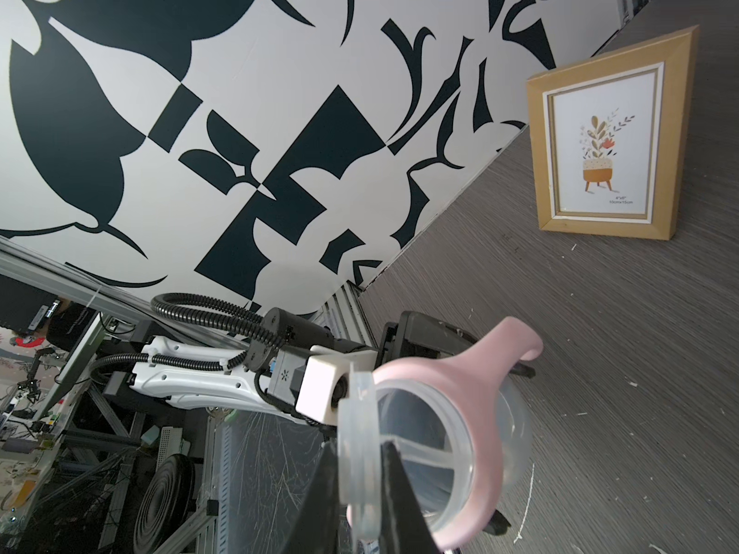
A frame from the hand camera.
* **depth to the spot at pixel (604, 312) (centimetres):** 37.8
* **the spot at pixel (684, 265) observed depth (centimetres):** 34.9
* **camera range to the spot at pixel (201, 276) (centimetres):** 63.1
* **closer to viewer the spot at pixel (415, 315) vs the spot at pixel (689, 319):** spot at pixel (415, 315)
